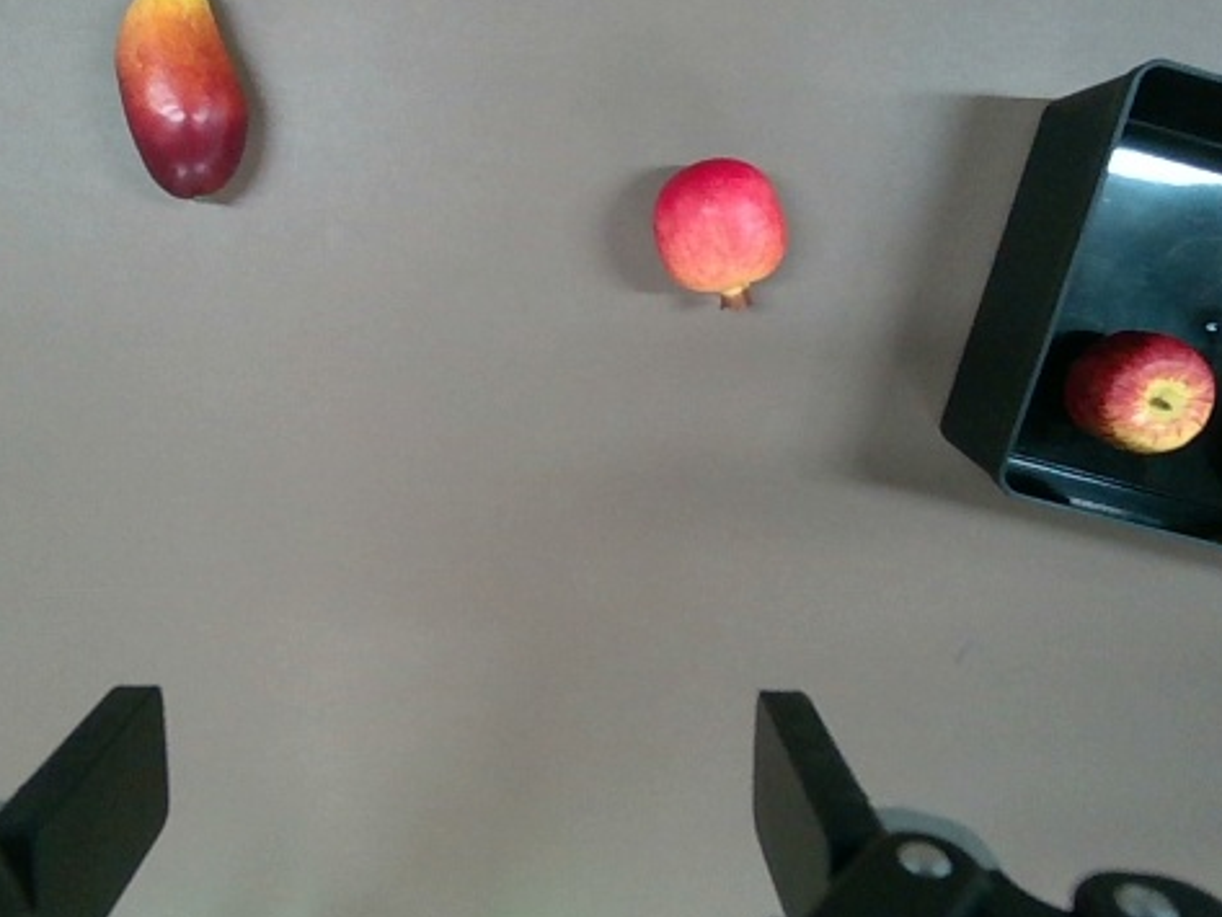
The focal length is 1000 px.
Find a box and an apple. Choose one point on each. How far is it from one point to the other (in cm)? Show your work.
Box: at (1176, 205), depth ≈ 62.6 cm
Apple: at (1138, 391), depth ≈ 57.5 cm
Gap in the image plane ≈ 12.9 cm
Depth gap = 62.6 − 57.5 = 5.1 cm
Total distance = √(gap in the image plane² + depth gap²) = √(12.9² + 5.1²) = 13.9 cm
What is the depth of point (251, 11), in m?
0.598
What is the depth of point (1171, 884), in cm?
9.8
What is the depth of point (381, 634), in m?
0.670
